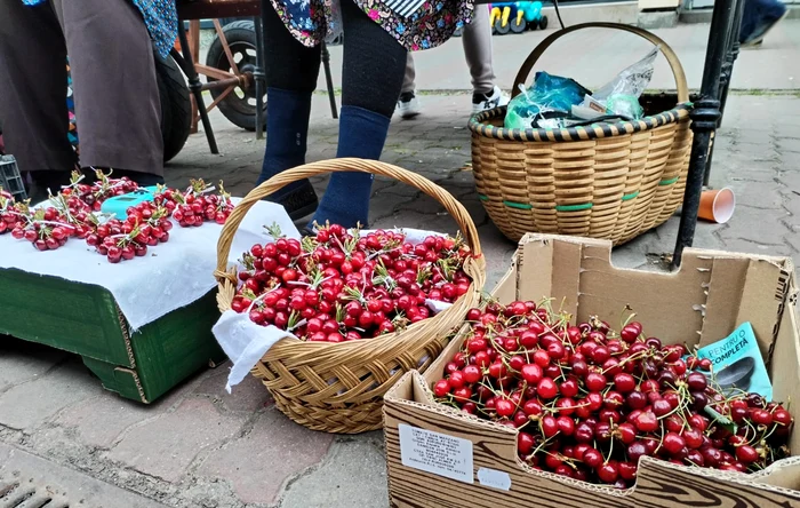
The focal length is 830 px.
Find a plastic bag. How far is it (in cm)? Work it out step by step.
Location: (543, 100)
Edges: (505, 118), (578, 84)
Size in the image = sqrt((578 - 505)^2 + (118 - 84)^2) = 81 px
Actual size: about 14.8 cm
Distance from the camera = focal length * actual size / size in the image = 830 * 14.8 / 81 = 151.7 cm
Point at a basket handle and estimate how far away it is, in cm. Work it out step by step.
Location: (333, 168)
Edges: (232, 212), (447, 191)
Size in the image = sqrt((447 - 232)^2 + (212 - 191)^2) = 216 px
Actual size: about 27.2 cm
Distance from the camera = focal length * actual size / size in the image = 830 * 27.2 / 216 = 104.5 cm
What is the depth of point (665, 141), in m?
1.411
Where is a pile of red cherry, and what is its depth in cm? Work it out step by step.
Location: (605, 397)
Edges: (454, 359), (786, 445)
Size in the image = sqrt((786 - 454)^2 + (445 - 359)^2) = 343 px
Actual size: about 35.7 cm
Distance from the camera = focal length * actual size / size in the image = 830 * 35.7 / 343 = 86.4 cm
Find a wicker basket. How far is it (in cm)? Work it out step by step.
Location: (352, 363)
Edges: (320, 429), (393, 166)
Size in the image = sqrt((393 - 320)^2 + (429 - 166)^2) = 273 px
Actual size: about 32.5 cm
Distance from the camera = focal length * actual size / size in the image = 830 * 32.5 / 273 = 98.8 cm
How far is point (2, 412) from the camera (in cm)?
116.0
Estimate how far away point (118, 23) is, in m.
1.333
